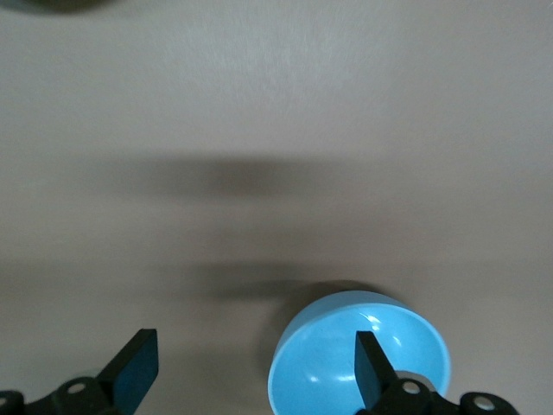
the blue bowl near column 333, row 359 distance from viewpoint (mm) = 289
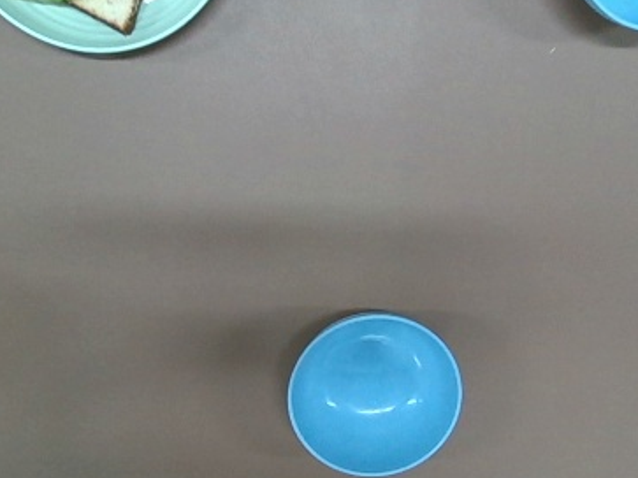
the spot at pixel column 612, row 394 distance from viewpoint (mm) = 582
